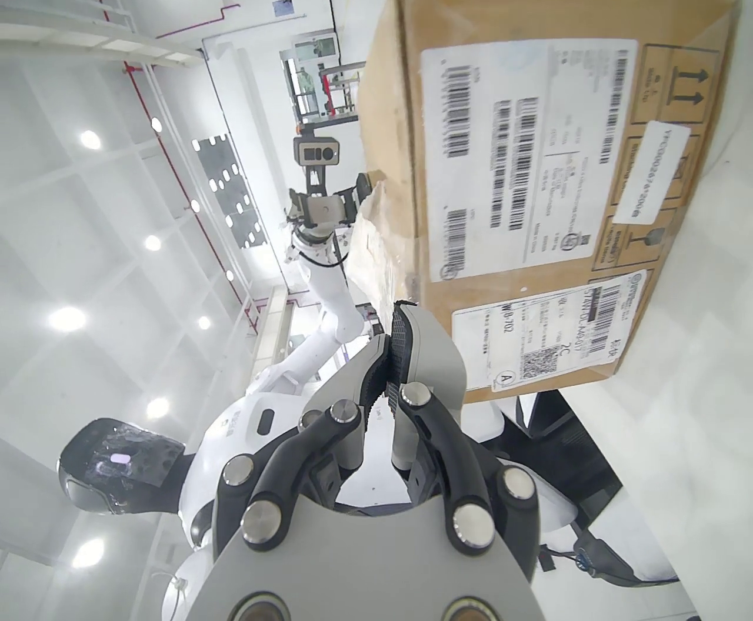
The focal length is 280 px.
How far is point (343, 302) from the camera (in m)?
0.70
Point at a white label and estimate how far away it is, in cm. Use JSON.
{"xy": [524, 123], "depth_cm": 12.1}
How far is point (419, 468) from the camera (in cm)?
8.1
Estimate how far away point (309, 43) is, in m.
4.15
